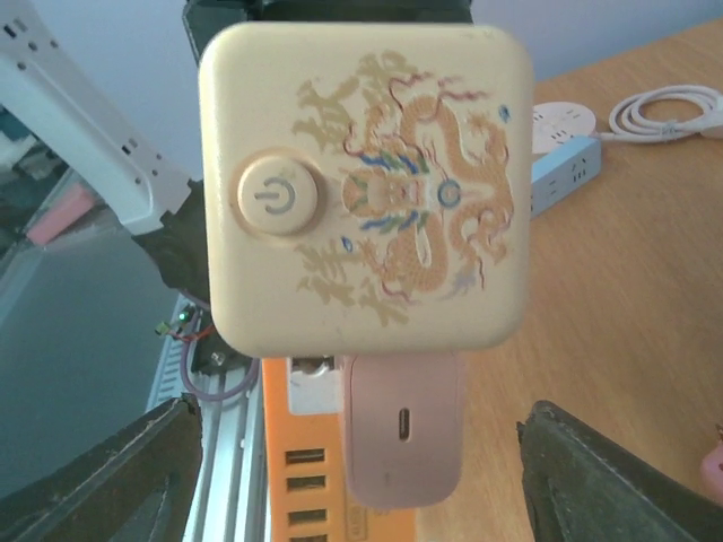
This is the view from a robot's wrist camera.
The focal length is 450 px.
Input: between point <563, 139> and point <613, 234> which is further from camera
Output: Point <563, 139>.
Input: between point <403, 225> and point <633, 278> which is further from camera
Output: Point <633, 278>.
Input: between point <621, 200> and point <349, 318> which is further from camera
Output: Point <621, 200>.
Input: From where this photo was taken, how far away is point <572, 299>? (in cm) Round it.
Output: 38 centimeters.
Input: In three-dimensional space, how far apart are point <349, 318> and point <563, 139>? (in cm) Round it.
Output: 49 centimeters.
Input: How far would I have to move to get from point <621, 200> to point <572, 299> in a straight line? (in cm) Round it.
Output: 13 centimeters.
